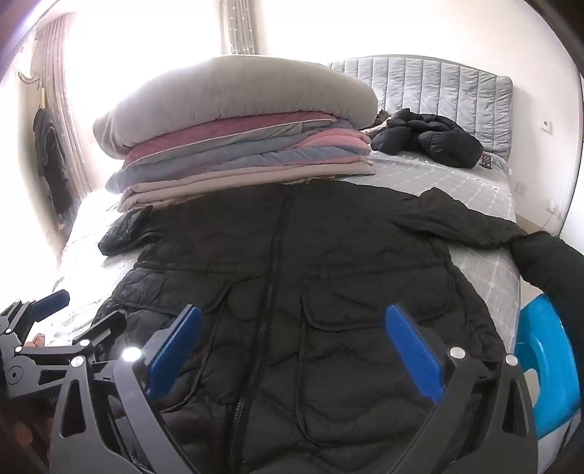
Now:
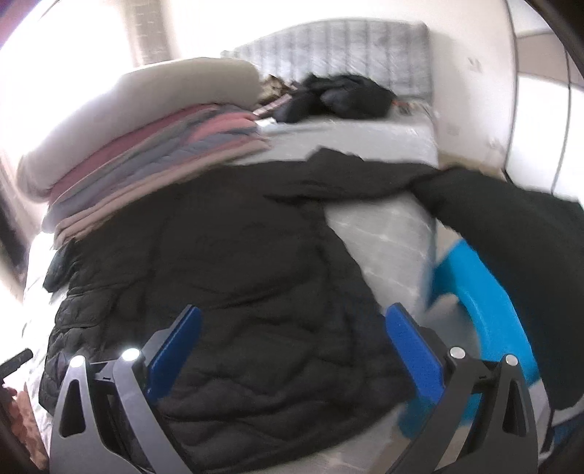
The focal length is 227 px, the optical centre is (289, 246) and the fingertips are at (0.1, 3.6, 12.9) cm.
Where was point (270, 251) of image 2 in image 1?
[418, 279]
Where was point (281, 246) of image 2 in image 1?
[426, 276]
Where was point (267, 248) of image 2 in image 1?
[414, 276]
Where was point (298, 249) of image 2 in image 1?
[442, 282]
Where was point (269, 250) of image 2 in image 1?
[417, 278]
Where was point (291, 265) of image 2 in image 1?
[440, 296]
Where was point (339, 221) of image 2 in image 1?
[458, 262]
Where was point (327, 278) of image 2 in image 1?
[465, 311]
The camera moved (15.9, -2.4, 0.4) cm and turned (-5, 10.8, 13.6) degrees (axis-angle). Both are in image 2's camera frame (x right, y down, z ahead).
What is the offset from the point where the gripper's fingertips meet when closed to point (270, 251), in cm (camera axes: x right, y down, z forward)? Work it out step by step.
Match in image 1: (418, 279)
Lens distortion: too large to triangulate
Depth ~ 31.5 cm
Right of the camera = (x - centre x) * depth / focal length = (270 - 289) * 31.5 / 227 = -2.6 cm
Down from the camera = (y - centre y) * depth / focal length = (251 - 246) * 31.5 / 227 = 0.7 cm
Offset = (right, down, depth) - fingertips = (-2.6, 0.7, 31.5) - (0.1, 3.6, 12.9) = (-2.7, -2.9, 18.6) cm
Would closing now pinch that exact spot? no
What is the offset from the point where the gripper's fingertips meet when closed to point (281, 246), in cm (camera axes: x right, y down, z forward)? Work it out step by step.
Match in image 1: (426, 276)
Lens distortion: too large to triangulate
Depth ~ 31.8 cm
Right of the camera = (x - centre x) * depth / focal length = (281 - 289) * 31.8 / 227 = -1.1 cm
Down from the camera = (y - centre y) * depth / focal length = (246 - 246) * 31.8 / 227 = 0.0 cm
Offset = (right, down, depth) - fingertips = (-1.1, 0.0, 31.8) - (0.1, 3.6, 12.9) = (-1.2, -3.6, 18.9) cm
Would closing now pinch that exact spot? no
